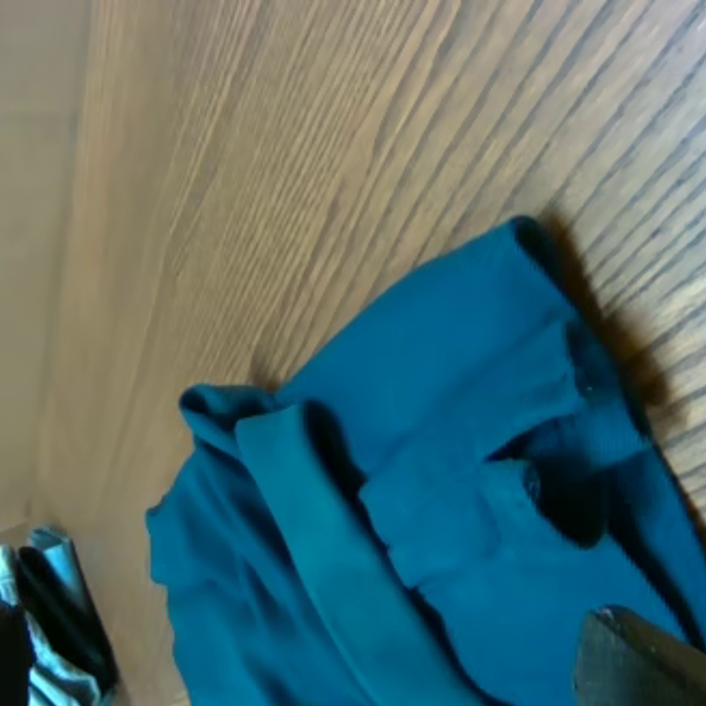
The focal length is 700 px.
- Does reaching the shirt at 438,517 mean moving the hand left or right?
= right
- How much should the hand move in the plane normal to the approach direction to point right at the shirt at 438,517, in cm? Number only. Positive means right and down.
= (4.7, 7.5)
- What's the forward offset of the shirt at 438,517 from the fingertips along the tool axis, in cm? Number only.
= 13.5
